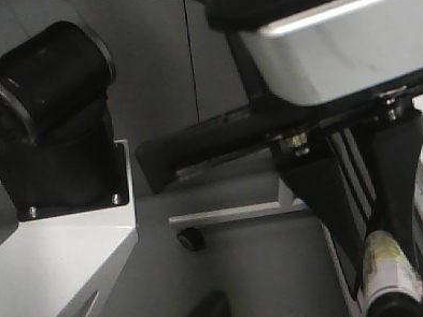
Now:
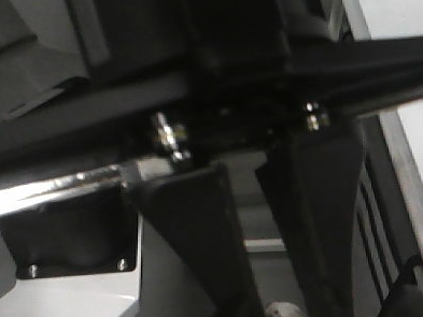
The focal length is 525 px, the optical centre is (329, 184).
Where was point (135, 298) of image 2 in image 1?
[132, 227]
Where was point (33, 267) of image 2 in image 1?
[33, 208]
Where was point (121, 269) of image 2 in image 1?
[115, 203]
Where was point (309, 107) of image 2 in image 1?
moved
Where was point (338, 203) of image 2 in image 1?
moved
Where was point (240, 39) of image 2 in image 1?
moved
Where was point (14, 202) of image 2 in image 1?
moved
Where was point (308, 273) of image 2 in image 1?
moved
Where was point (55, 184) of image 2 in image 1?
moved
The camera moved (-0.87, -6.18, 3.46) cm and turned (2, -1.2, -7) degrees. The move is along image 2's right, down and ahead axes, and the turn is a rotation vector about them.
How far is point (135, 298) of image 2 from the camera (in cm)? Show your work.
Same point in image 1: (132, 227)
Lens distortion: small
Corrected for the turn = (132, 227) rotated by (-2, 1.2, 7) degrees = (139, 221)
Shift in y = 221 − 298 = -77 px
Pixels from centre = 221 − 184 = 37 px
Depth = (focal length × move down − pixels from centre × move ahead) ÷ shift = (525 × (-6.18) − 37 × 3.46) ÷ (-77) = (-3244.5 − 128.02) ÷ (-77) = -3372.52 ÷ (-77) = 43.8 cm
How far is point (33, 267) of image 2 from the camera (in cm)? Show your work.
Same point in image 1: (33, 208)
Lens distortion: small
Corrected for the turn = (33, 208) rotated by (-2, 1.2, 7) degrees = (45, 191)
Shift in y = 191 − 267 = -76 px
Pixels from centre = 191 − 184 = 7 px
Depth = (focal length × move down − pixels from centre × move ahead) ÷ shift = (525 × (-6.18) − 7 × 3.46) ÷ (-76) = (-3244.5 − 24.22) ÷ (-76) = -3268.72 ÷ (-76) = 43.0 cm
